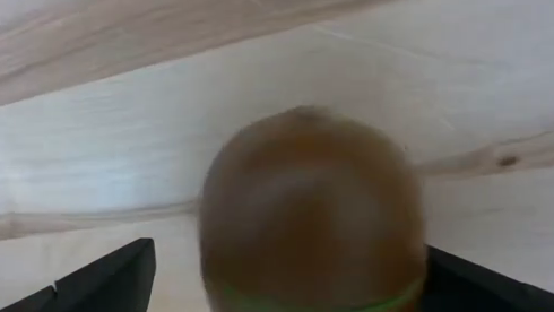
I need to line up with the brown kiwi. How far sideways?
right by 0.6 cm

